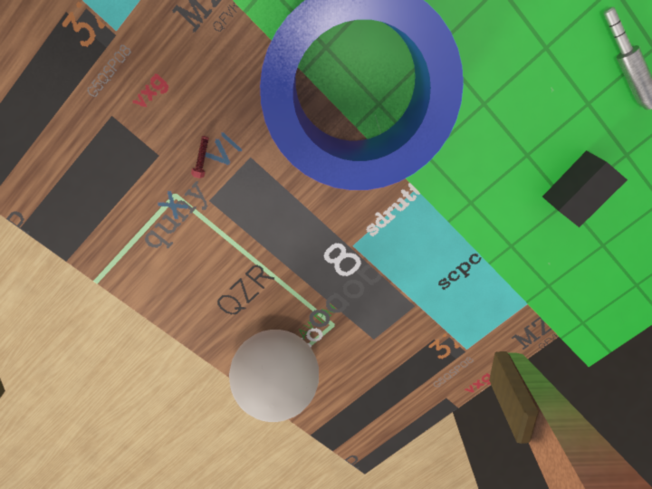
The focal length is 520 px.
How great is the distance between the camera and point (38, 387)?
4.168ft

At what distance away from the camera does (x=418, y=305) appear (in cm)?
40.3

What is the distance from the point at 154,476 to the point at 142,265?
4.092 ft

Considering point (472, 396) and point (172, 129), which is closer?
point (172, 129)

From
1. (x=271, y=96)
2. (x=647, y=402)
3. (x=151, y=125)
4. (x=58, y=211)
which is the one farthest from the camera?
(x=647, y=402)

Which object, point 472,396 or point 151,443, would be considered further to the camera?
point 151,443

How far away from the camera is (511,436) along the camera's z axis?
0.697 meters

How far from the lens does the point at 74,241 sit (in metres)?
0.372

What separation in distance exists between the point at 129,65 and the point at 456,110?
0.202 meters

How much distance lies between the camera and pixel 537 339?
0.419 meters

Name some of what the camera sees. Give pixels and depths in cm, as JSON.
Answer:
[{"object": "ball", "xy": [273, 375], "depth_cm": 35.4}, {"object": "plug", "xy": [631, 62], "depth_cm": 31.5}, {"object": "bolt", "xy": [200, 160], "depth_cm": 34.3}, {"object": "block", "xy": [584, 187], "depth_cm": 33.3}]

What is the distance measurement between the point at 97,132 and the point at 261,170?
109 millimetres

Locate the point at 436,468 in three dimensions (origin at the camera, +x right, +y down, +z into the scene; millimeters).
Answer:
(306, 618, 1425)

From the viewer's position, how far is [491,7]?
311 millimetres

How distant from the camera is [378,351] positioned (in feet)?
1.381

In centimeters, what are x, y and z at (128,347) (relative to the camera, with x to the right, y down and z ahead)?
(-46.9, 24.4, 122.6)

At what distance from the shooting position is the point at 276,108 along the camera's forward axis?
0.940ft

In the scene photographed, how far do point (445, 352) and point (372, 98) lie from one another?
21.5 cm
